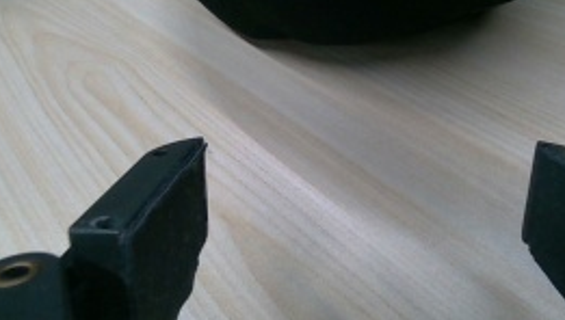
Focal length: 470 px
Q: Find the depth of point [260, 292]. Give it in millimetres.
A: 133 millimetres
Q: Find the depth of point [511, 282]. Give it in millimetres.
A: 117 millimetres
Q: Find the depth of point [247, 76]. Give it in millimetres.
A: 182 millimetres
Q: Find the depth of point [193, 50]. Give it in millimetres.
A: 200 millimetres
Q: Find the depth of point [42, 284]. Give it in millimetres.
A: 63 millimetres
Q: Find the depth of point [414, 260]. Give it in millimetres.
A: 127 millimetres
